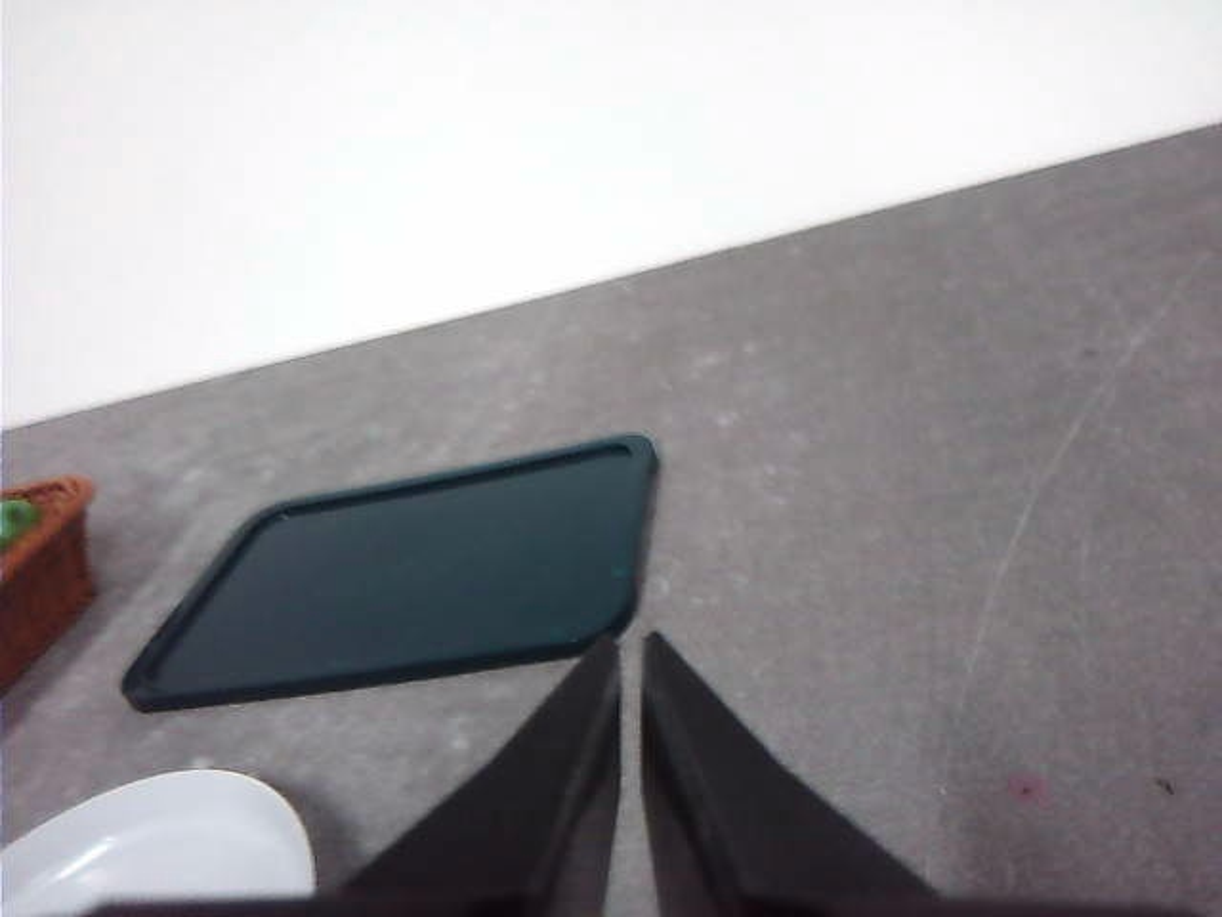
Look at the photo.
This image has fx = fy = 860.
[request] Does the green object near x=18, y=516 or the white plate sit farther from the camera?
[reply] the green object
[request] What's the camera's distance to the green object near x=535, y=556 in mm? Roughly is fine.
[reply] ~422 millimeters
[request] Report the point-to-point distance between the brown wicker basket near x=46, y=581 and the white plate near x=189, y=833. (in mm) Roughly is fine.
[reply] ~237 millimeters
